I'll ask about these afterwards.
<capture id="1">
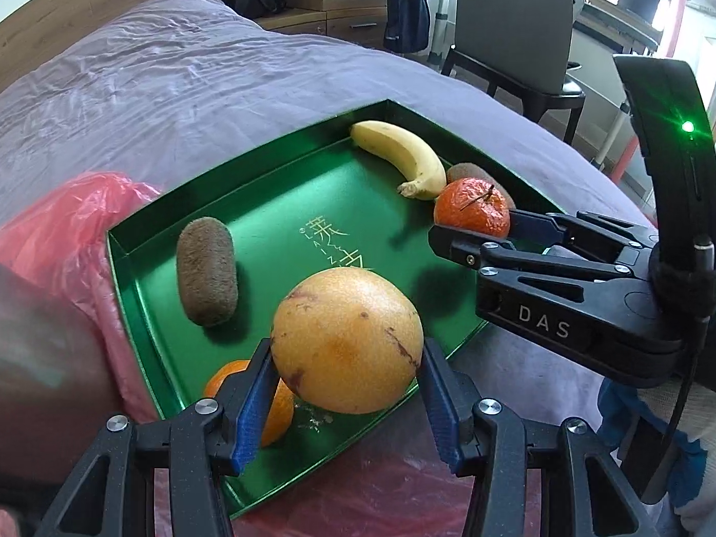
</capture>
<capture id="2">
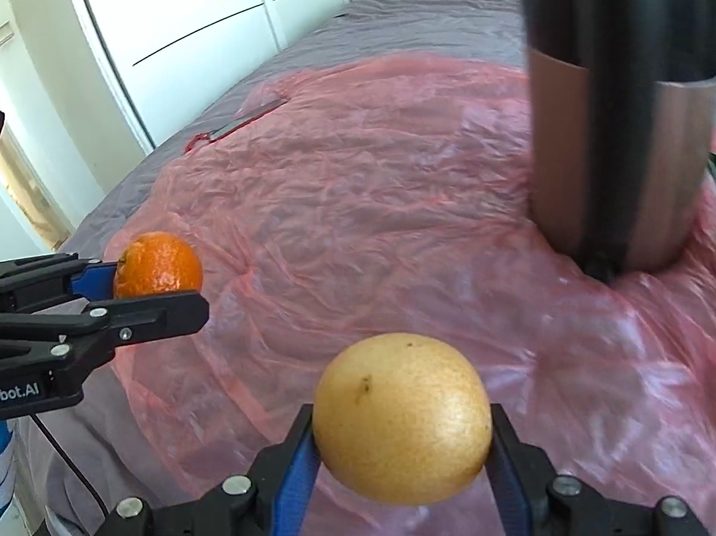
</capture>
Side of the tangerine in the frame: left.
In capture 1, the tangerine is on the right.
